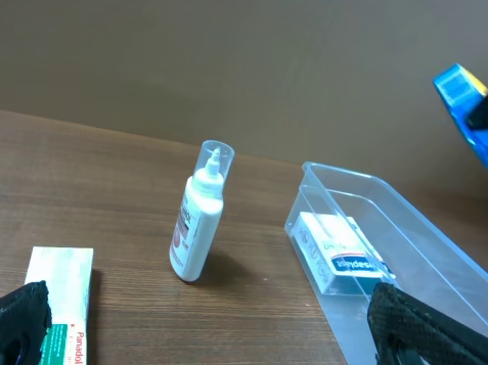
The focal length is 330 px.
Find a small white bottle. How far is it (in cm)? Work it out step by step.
Location: (203, 204)
Opposite edges: (181, 206), (220, 216)
Apparent size = √((220 − 181)² + (216 − 206)²) = 40 px
True size ≈ 3.7 cm
Depth = focal length × true size / apparent size = 330 × 3.7 / 40 = 30.5 cm
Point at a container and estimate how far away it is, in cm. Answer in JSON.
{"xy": [439, 276], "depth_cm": 35.4}
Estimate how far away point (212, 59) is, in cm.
54.4
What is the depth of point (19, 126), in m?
0.51
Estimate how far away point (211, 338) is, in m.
0.28
